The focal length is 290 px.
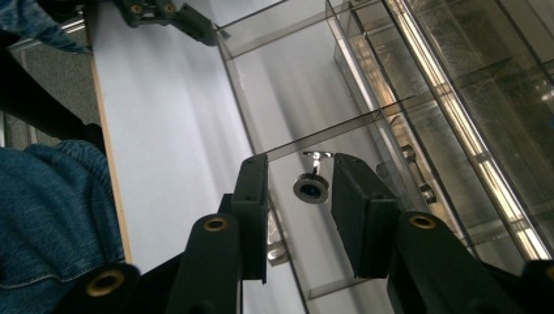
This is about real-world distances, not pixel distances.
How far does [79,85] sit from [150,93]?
1044mm

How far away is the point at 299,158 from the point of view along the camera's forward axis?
0.23 metres

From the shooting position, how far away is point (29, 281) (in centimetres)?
20.5

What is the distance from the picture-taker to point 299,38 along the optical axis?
0.25 meters

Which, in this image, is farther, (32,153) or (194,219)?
(32,153)

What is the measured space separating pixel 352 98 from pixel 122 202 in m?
0.21

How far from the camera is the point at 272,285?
0.21 metres

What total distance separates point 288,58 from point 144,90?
134 mm

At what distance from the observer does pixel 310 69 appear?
0.24 m

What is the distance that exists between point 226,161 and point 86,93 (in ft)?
3.54

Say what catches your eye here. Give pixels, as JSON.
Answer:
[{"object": "hook", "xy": [311, 185]}]

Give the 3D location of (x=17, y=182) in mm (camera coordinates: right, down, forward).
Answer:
(-233, 23, 253)

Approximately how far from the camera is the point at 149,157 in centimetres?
24.2

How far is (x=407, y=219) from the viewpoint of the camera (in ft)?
0.23

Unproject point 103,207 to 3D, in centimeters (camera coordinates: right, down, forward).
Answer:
(-17.2, 5.0, 28.1)

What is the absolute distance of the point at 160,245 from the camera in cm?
22.4

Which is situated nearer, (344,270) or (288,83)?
(344,270)

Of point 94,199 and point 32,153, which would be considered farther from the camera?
point 32,153
